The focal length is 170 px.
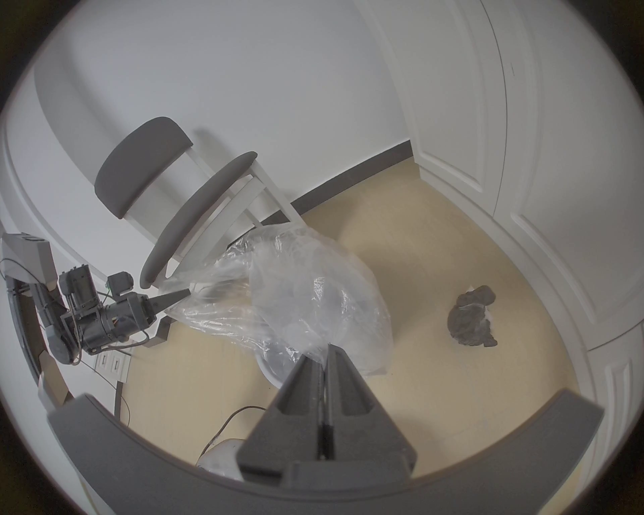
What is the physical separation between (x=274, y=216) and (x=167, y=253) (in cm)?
67.8

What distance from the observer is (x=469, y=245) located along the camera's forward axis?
0.42 m

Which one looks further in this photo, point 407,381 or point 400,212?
point 400,212

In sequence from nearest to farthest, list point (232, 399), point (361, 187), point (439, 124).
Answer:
point (439, 124), point (232, 399), point (361, 187)

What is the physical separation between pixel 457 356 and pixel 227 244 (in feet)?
3.73

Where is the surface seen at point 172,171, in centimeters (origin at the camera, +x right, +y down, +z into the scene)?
(-69.9, -40.4, 60.2)

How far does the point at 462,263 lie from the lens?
404 mm

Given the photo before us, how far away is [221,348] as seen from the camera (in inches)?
25.78

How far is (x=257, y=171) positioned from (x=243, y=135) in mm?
399

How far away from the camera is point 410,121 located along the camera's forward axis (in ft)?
1.50

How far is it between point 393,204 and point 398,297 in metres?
0.39

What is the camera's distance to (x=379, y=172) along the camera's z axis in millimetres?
822

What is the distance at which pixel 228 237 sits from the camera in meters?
0.94

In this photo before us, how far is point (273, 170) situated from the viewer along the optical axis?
0.74m

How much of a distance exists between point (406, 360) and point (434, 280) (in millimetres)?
222

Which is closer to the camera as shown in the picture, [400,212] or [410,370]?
[410,370]

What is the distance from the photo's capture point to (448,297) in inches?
14.93

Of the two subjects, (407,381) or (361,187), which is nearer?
(407,381)

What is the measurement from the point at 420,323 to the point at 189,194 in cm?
106.8

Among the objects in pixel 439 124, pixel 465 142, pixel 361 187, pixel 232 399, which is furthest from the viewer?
pixel 361 187

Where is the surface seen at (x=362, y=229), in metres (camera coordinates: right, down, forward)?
(0.156, -0.110, 0.656)

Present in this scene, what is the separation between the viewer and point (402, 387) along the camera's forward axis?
1.047 ft

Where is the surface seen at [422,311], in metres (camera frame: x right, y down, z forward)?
(0.254, 0.136, 0.395)
